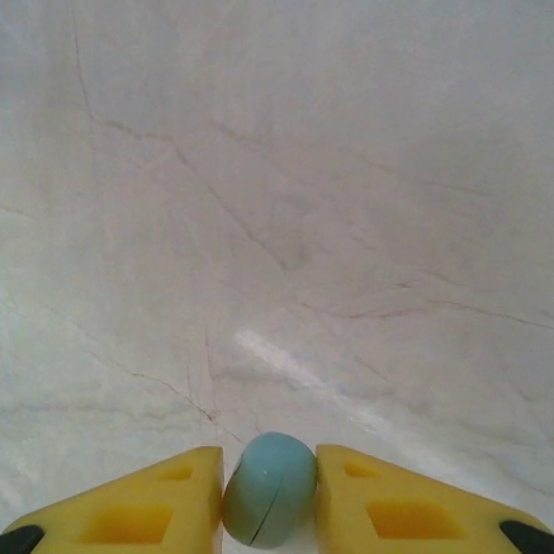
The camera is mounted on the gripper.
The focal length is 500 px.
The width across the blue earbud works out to 0.6 inches.
